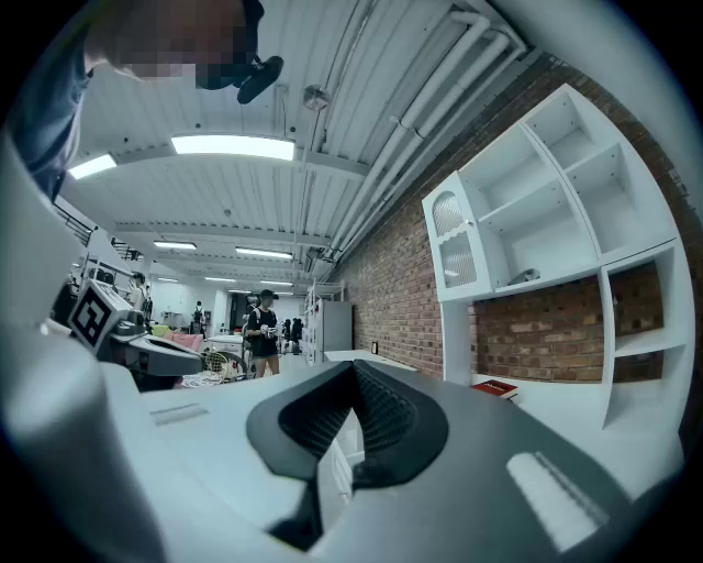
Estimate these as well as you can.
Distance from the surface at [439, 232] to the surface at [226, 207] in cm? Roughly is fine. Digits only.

294

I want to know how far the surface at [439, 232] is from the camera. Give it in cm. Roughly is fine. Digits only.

81

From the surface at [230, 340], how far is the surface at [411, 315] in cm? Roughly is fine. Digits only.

262

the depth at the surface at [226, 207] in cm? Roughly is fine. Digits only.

211

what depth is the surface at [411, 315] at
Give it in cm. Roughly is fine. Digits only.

142

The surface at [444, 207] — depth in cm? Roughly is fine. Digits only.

78

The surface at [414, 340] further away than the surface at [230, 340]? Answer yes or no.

no

